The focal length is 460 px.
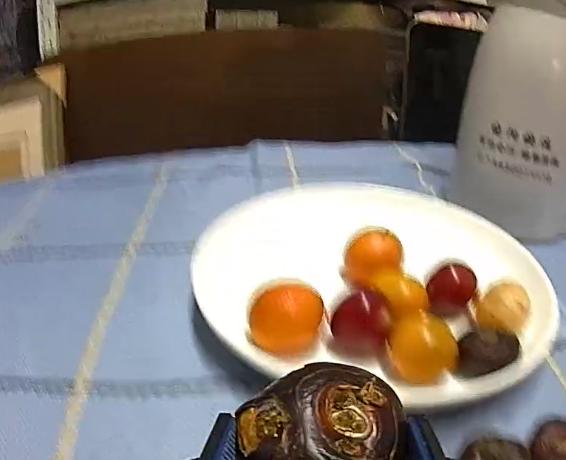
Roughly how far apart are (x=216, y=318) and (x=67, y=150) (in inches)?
40.24

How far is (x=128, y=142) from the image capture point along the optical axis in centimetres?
112.1

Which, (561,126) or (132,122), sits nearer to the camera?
(561,126)

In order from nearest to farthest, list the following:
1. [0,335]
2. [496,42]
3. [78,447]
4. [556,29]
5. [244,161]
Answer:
1. [78,447]
2. [0,335]
3. [556,29]
4. [496,42]
5. [244,161]

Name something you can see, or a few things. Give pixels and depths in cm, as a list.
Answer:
- white plate [239,241]: 36.0 cm

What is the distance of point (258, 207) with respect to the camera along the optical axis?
0.390 meters

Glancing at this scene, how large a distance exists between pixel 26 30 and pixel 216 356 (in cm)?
121.7

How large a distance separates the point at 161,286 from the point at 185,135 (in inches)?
33.93

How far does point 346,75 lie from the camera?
1148 millimetres

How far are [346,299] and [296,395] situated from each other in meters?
0.155

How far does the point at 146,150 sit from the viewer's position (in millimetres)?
1140

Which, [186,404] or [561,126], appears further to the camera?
[561,126]

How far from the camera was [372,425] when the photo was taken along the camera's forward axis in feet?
0.338

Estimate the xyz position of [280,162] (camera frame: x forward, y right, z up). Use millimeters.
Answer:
(582, -4, 87)

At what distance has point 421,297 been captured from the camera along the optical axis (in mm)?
280

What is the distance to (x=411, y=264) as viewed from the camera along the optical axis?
1.199ft

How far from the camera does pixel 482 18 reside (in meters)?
1.146

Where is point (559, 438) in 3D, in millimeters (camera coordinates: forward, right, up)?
(189, 147, -106)
